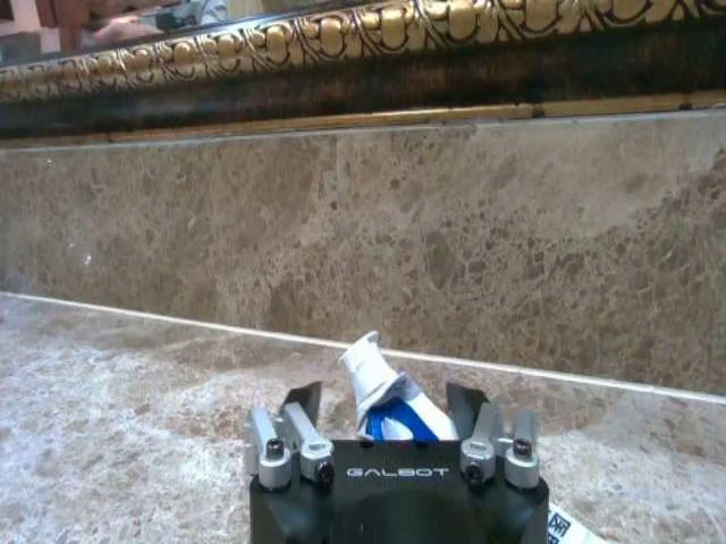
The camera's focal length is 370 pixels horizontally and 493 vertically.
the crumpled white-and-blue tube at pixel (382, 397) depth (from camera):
20.6 cm
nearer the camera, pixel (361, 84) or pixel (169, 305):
Pixel (361, 84)
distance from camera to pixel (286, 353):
28.7 cm
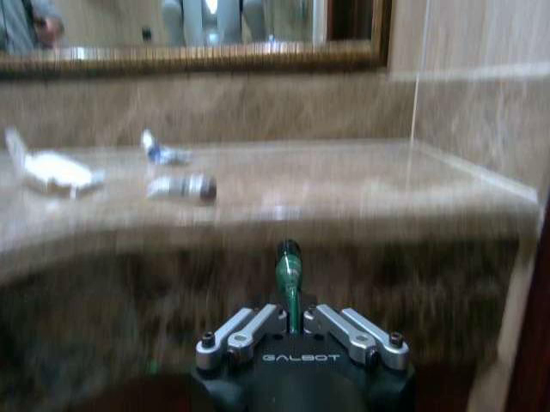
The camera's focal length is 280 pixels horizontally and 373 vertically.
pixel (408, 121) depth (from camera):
70.1 cm
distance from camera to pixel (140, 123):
69.5 cm
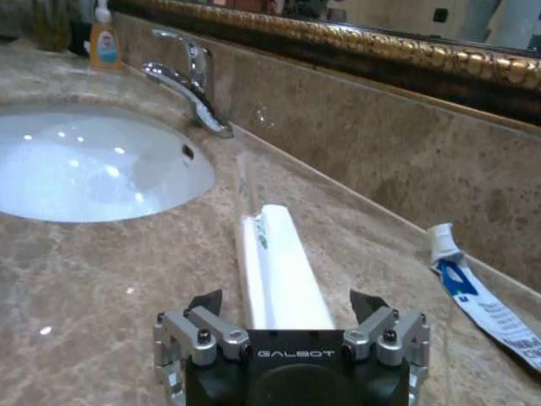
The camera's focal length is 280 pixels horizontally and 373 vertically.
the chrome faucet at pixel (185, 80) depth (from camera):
51.4 cm
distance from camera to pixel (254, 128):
58.7 cm
